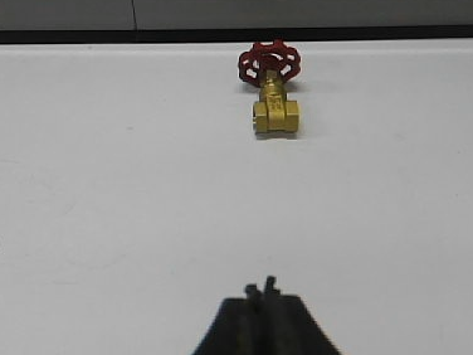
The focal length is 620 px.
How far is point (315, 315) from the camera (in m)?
0.377
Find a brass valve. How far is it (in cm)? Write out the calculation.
Pixel: (269, 66)
Edge pixels: (269, 44), (269, 134)
Size in the image = 134 − 44 = 90 px
True size ≈ 7.5 cm
Depth = focal length × true size / size in the image = 620 × 7.5 / 90 = 51.7 cm
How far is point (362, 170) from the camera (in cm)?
46.4
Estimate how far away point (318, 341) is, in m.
0.103
